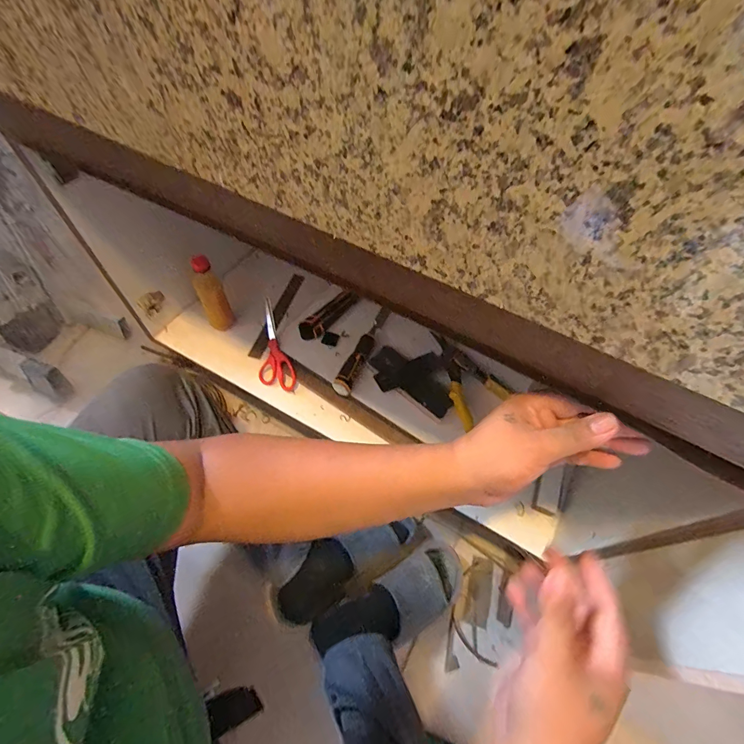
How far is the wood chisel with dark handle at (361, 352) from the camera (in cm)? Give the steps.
Opposite edges: (383, 306), (338, 395)
Physical span ≈ 19.1 cm
Span in pixels = √((383 − 338)² + (395 − 306)²) = 100 px
Focal length ≈ 390 px
Distance from the camera = focal length × physical span ÷ span in pixels = 390 × 19.1 ÷ 100 = 74.5 cm
